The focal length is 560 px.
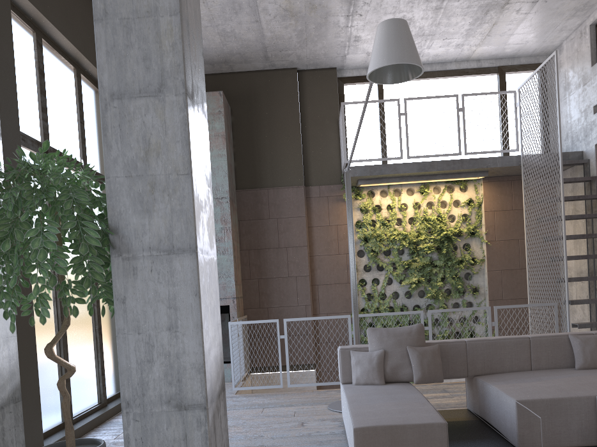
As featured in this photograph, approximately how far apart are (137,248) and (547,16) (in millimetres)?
8048

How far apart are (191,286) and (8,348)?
1.21 m

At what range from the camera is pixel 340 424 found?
17.8 ft

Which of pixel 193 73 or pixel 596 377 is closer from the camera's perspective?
pixel 193 73

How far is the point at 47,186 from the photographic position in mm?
2684

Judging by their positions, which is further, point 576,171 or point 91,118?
point 576,171

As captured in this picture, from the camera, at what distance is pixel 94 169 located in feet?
24.2

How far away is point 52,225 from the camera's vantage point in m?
2.53

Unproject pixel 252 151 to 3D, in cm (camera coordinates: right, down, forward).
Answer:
(-77, -120, 978)

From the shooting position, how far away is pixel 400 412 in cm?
399

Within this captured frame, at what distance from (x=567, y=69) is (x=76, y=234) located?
29.5 ft

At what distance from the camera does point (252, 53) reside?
928cm

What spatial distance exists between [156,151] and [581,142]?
8.08m

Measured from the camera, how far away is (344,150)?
896 centimetres

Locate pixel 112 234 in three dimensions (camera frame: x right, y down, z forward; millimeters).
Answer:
(-852, 51, 2597)

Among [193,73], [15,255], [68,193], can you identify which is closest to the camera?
[15,255]

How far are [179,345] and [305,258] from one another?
7.01m

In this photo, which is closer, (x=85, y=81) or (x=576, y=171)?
(x=85, y=81)

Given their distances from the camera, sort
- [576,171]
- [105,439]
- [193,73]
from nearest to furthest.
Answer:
[193,73], [105,439], [576,171]

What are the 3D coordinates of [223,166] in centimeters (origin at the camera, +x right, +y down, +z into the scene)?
(-117, -87, 894)

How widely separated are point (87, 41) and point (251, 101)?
129 inches

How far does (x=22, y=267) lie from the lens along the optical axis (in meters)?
2.63

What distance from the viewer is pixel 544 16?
28.3ft
